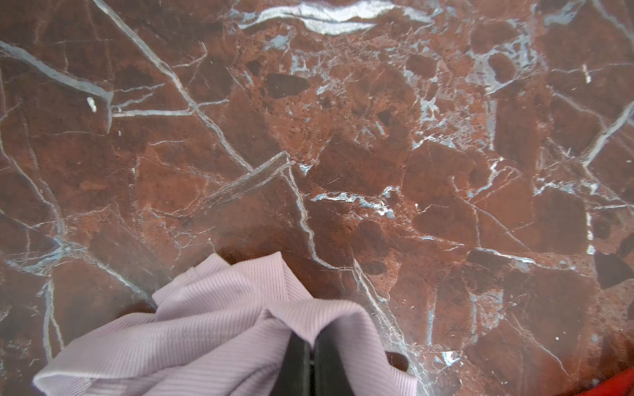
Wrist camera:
[request] Is the gap between the camera and the point at (356, 55) smaller than 60 millimetres? Answer yes or no.
[reply] No
[request] Find the distance between the point at (284, 170) and the point at (55, 207). (Unit: millimetres) Leave out the unit.
[reply] 146
[request] Is the point at (284, 170) less than 90 millimetres out from the lens? Answer yes or no.
[reply] No
